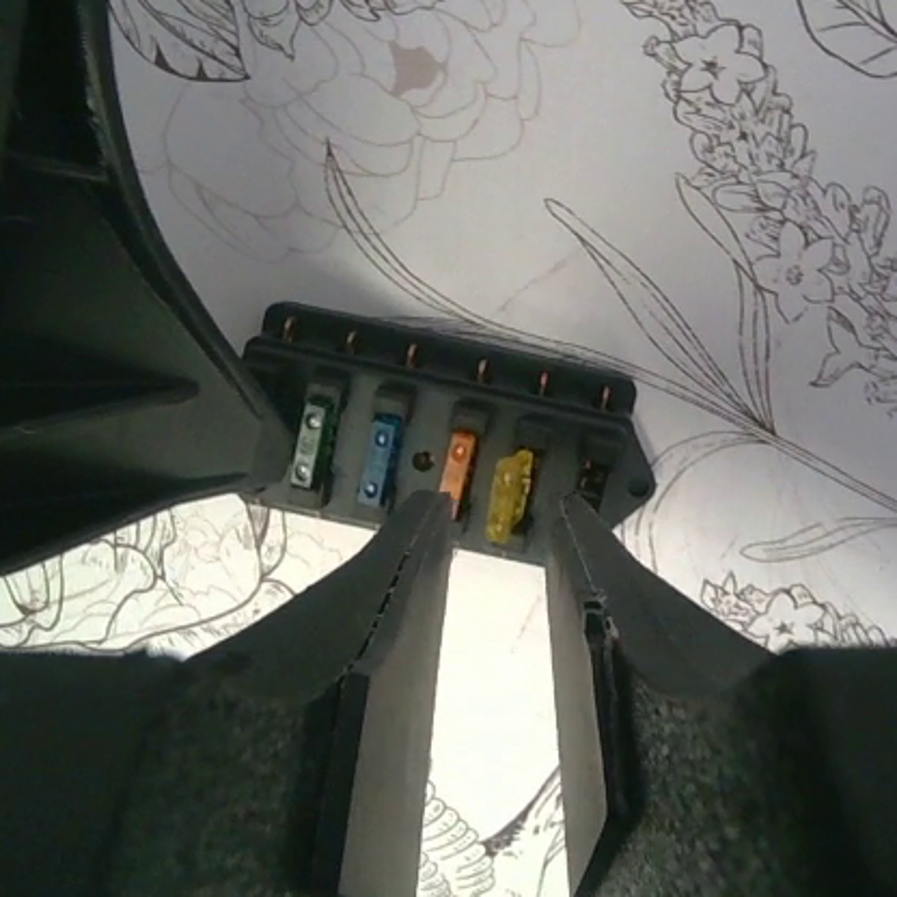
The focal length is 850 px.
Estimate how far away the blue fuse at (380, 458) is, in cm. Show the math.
Physical size ≈ 2.2 cm
Edges: (371, 504), (389, 415)
Size in pixels = √((389 - 371)² + (504 - 415)²) = 91 px
Distance = focal length · physical size / size in pixels = 850 · 2.2 / 91 = 20.5 cm
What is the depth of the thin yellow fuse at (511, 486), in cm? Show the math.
Physical size ≈ 2.2 cm
Edges: (503, 545), (516, 453)
Size in pixels = √((516 - 503)² + (545 - 453)²) = 93 px
Distance = focal length · physical size / size in pixels = 850 · 2.2 / 93 = 20.1 cm
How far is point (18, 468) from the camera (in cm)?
13.7
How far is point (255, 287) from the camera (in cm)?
21.5
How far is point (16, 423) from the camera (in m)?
0.127
